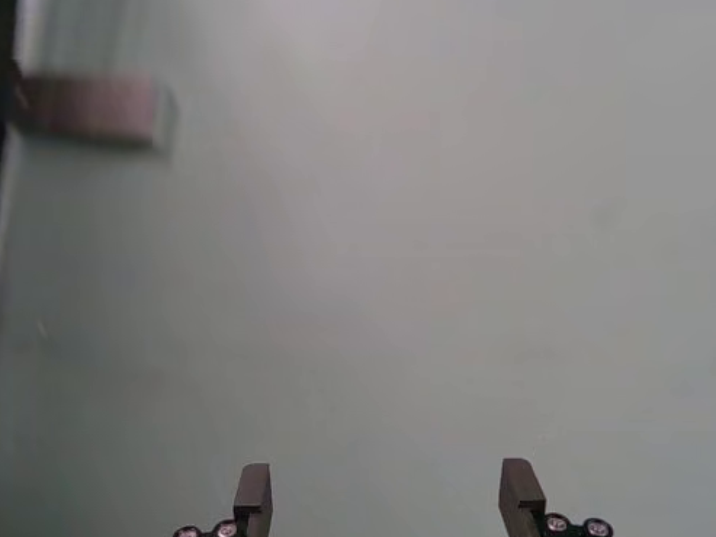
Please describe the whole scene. A pale, mostly empty surface with a slight greenish-grey tint fills the view. A blurry, reddish-brown block-like object is near the top left, and two dark gripper fingers poke in from the bottom edge.
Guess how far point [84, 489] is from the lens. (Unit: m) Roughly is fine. 0.80
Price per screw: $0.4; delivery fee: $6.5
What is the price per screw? $0.4 per screw
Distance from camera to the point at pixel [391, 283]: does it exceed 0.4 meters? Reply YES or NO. YES
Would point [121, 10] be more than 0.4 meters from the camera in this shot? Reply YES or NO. YES
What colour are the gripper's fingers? They are dark grey, close to black.
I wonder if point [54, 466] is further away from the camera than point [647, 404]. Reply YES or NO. YES
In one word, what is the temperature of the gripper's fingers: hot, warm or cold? Unknown
